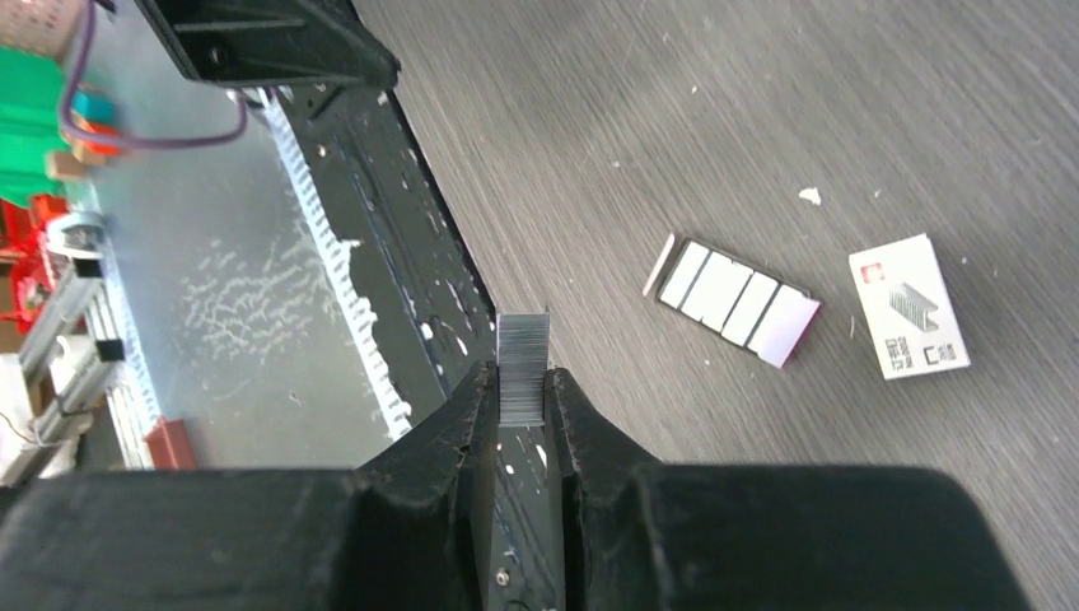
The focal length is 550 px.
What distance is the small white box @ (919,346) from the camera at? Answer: 0.227m
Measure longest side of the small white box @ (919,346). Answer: 0.055m
